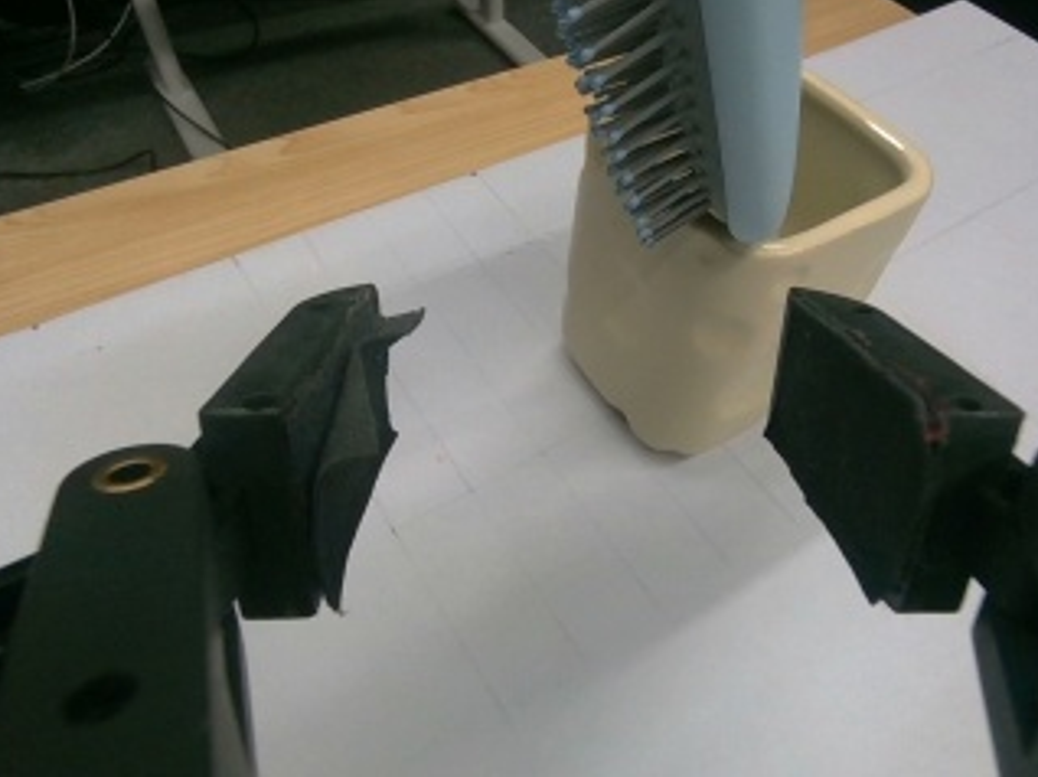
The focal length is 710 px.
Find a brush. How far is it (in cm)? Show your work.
Position in the image: (687, 57)
Endpoints: (589, 120), (798, 120)
Size in the image = 798 - 589 = 209 px
Physical size ≈ 3.9 cm
Depth = focal length * physical size / size in the image = 710 * 3.9 / 209 = 13.2 cm
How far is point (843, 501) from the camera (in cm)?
9.6
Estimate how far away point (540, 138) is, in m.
0.400
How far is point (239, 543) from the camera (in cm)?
8.0
